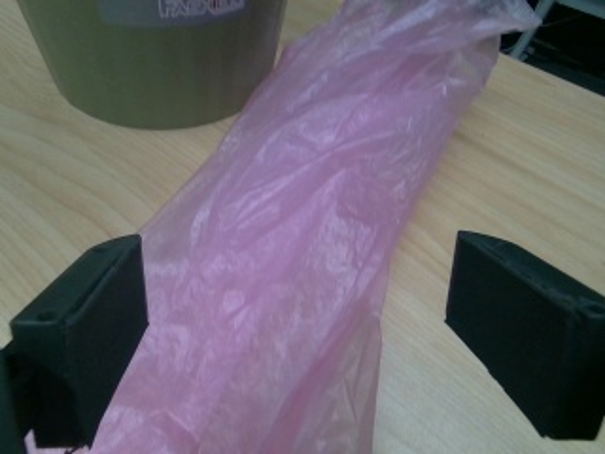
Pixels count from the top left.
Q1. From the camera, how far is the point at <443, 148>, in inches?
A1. Somewhere near 11.1 in.

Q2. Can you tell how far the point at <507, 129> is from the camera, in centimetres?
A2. I'd estimate 31.9 cm.

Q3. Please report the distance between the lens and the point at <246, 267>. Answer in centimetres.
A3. Looks like 20.5 cm.

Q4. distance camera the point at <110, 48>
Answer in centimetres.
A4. 21.4 cm.

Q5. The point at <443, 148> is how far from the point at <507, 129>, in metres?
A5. That's roughly 0.073 m.

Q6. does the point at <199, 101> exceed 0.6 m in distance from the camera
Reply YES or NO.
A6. NO

